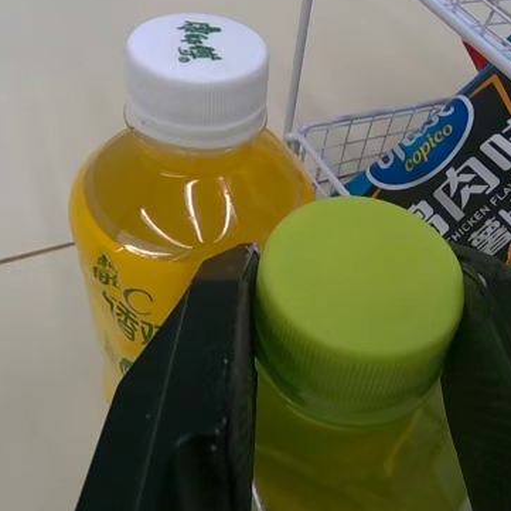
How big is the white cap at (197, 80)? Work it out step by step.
Physical size ≈ 2.7 cm
Endpoints: (130, 79), (267, 82)
Apparent size = sqrt((267 - 130)^2 + (82 - 79)^2) = 137 px
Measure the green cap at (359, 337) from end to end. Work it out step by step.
Physical size ≈ 3.5 cm
Endpoints: (359, 198), (359, 423)
Apparent size = 423 - 198 = 225 px
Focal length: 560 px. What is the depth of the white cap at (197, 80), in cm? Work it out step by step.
Depth = focal length * physical size / apparent size = 560 * 2.7 / 137 = 11.0 cm
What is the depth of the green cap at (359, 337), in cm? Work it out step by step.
Depth = focal length * physical size / apparent size = 560 * 3.5 / 225 = 8.7 cm
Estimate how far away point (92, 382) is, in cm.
20.7
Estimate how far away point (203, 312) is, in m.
0.074
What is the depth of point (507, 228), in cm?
19.3
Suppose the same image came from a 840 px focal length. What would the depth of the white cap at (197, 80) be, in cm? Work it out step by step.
Depth = focal length * physical size / apparent size = 840 * 2.7 / 137 = 16.6 cm
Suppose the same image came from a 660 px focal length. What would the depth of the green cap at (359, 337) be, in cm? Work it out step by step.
Depth = focal length * physical size / apparent size = 660 * 3.5 / 225 = 10.3 cm
